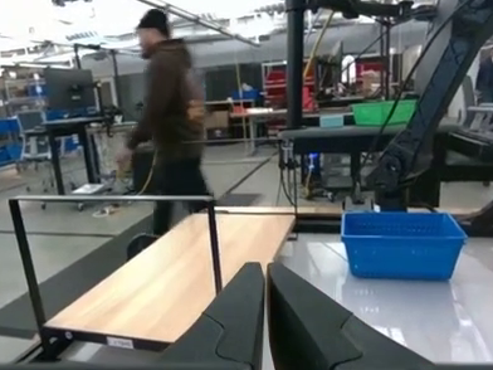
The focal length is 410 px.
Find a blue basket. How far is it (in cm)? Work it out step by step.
Pixel: (401, 244)
Endpoints: (344, 245), (460, 247)
Size in pixels = sqrt((460 - 344)^2 + (247 - 245)^2) = 116 px
Actual size: about 14.4 cm
Distance = focal length * actual size / size in pixels = 410 * 14.4 / 116 = 50.9 cm
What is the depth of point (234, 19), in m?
3.91
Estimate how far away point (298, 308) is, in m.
0.08
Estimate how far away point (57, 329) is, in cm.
41.5
